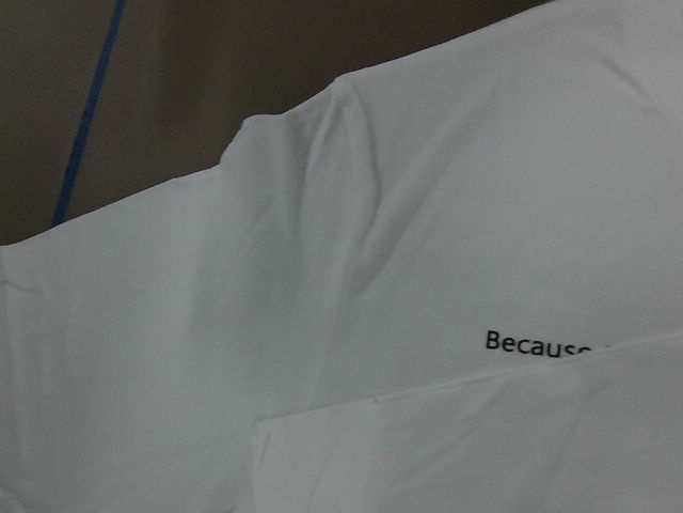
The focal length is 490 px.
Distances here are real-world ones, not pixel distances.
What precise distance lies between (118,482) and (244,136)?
211 mm

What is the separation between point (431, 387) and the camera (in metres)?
0.233

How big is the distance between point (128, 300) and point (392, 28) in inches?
9.04

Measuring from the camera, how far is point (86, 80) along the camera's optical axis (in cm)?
36.7

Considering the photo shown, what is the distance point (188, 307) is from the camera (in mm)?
286

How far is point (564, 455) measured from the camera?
208 millimetres

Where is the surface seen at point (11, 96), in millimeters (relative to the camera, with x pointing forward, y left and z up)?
(389, 263, 125)

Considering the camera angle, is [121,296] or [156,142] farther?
[156,142]

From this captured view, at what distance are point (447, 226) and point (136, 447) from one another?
207 millimetres

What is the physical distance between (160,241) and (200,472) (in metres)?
0.137

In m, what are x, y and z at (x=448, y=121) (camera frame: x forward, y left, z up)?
(0.268, -0.057, 0.073)

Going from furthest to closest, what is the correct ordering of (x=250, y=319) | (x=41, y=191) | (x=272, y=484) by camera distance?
(x=41, y=191) > (x=250, y=319) > (x=272, y=484)

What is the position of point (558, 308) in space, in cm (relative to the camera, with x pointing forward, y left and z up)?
(22.6, -9.9, -2.4)

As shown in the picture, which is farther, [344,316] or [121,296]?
[121,296]

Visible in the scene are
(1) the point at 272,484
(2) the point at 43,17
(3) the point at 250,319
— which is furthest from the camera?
(2) the point at 43,17

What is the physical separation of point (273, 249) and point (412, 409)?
11.5 centimetres

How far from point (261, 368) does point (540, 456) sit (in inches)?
5.51

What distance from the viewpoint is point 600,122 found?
24.4cm

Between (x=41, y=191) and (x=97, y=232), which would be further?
(x=41, y=191)

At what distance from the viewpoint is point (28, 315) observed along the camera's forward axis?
32.1 centimetres

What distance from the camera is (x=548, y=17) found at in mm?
267

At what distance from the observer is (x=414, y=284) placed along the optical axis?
0.818 ft

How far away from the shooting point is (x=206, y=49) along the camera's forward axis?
33.9 centimetres
